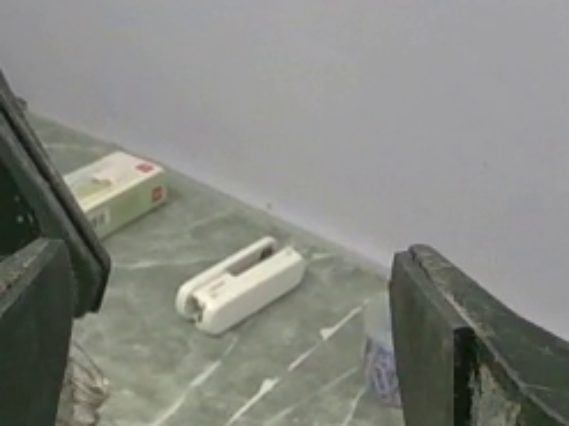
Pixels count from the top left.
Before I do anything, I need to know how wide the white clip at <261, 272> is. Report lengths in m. 0.046 m
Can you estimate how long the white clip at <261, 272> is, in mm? 101 mm
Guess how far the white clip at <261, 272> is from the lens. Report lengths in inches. 26.5 in
